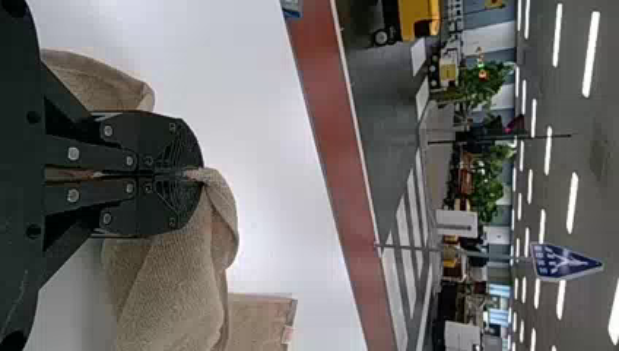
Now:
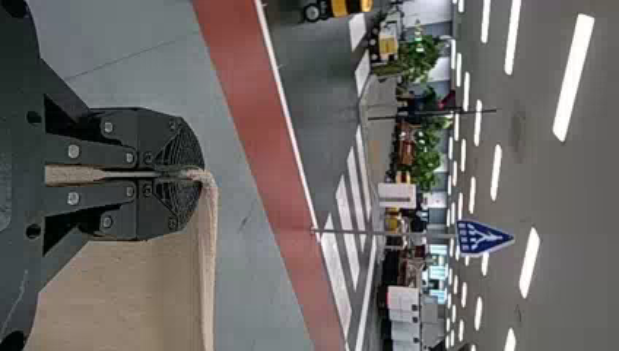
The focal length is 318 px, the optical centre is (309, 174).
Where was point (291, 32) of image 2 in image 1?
[361, 56]
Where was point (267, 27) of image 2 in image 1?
[344, 48]
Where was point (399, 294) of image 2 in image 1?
[457, 331]
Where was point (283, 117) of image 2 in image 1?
[354, 132]
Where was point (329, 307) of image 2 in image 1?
[387, 329]
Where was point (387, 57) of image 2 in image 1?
[447, 83]
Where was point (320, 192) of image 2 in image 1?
[382, 209]
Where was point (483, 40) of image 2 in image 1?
[554, 64]
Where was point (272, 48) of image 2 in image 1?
[346, 69]
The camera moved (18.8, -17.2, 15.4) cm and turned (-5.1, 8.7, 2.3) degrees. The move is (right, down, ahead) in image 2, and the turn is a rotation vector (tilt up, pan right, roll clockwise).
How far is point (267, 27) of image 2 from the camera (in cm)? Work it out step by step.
Match in image 1: (344, 48)
Lens distortion: small
Corrected for the turn = (344, 48) rotated by (5.1, -8.7, -2.3) degrees = (290, 14)
Shift in x = 290 - 267 = 23 px
Pixels from centre = 290 - 309 = -19 px
Depth = (focal length * move right - pixels from centre * move ahead) / shift = (318 * 18.8 - (-19) * 15.4) / 23 = (5978.4 - (-292.6)) / 23 = 6271 / 23 = 272.7 cm
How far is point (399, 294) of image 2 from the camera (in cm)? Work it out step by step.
Match in image 1: (457, 331)
Lens distortion: small
Corrected for the turn = (457, 331) rotated by (5.1, -8.7, -2.3) degrees = (403, 285)
Shift in y = 285 - 294 = -9 px, too small to triangulate
Depth by eye ~ 840.6 cm
